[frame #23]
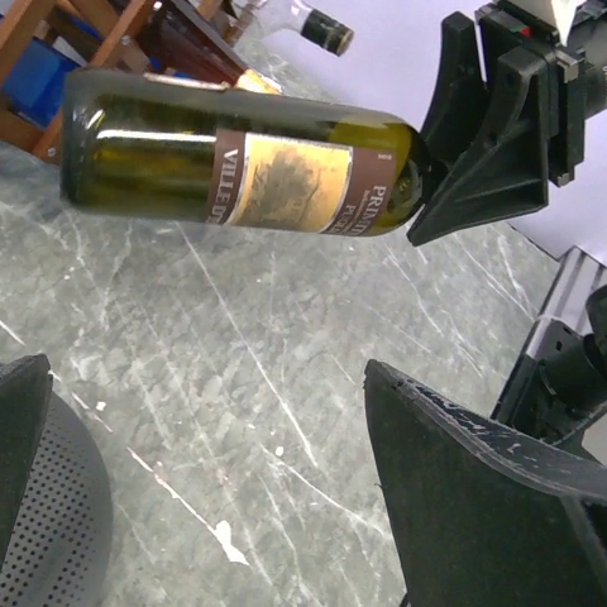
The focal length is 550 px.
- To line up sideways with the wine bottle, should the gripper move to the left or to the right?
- Left.
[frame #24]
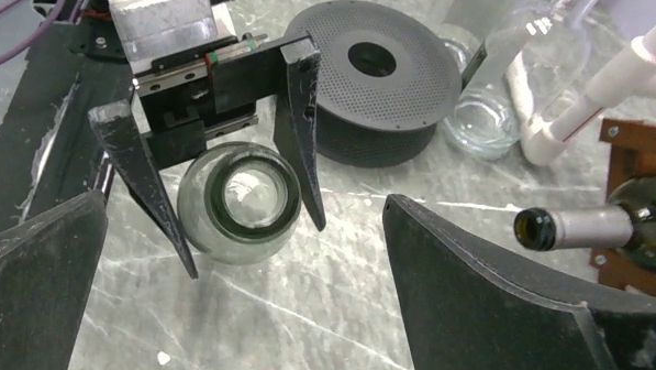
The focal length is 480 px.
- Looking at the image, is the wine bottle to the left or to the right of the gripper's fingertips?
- Right.
